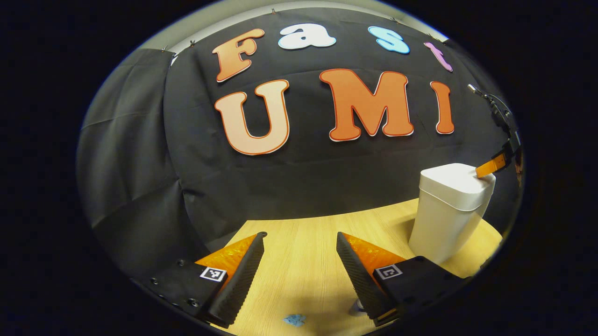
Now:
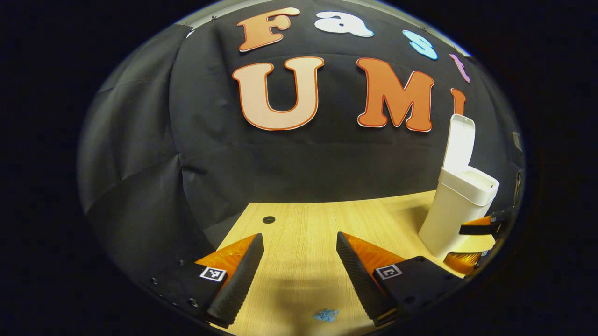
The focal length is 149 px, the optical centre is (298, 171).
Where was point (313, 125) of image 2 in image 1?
[289, 146]
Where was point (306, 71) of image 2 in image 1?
[274, 95]
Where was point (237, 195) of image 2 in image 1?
[233, 213]
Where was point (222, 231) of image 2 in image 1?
[222, 245]
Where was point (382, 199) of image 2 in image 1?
[373, 209]
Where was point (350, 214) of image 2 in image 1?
[339, 226]
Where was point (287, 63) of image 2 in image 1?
[257, 90]
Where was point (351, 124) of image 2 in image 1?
[325, 141]
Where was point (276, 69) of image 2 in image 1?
[249, 97]
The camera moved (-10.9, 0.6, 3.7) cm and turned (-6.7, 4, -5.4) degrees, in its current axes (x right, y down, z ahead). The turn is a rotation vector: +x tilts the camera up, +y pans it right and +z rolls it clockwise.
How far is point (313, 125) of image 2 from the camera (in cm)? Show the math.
In image 1: (289, 146)
Lens distortion: too large to triangulate
Estimated depth: about 49.0 cm
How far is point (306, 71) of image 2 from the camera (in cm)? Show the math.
In image 1: (274, 95)
Lens distortion: too large to triangulate
Estimated depth: about 39.1 cm
